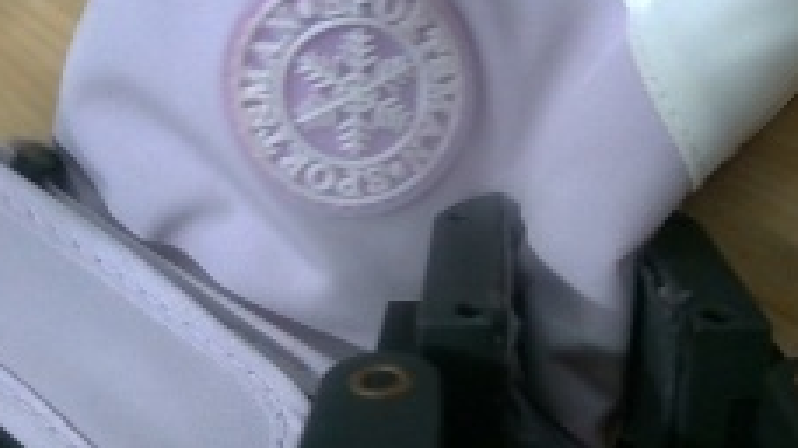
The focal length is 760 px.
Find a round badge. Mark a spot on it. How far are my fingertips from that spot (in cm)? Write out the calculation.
Where the fingertips would meet: pixel (544, 289), depth ≈ 11.2 cm
Round badge: pixel (351, 85), depth ≈ 9.4 cm
Forward = object depth - fingertip depth = 9.4 - 11.2 = -1.8 cm
Right of the fingertips ≈ -2.5 cm
Down from the fingertips ≈ -2.6 cm
Distance = √(forward² + right² + down²) = √((-1.8)² + (-2.5)² + (-2.6)²) = 4.0 cm
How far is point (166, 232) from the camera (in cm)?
10.9
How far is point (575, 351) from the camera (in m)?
0.092
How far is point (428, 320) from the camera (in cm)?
7.6
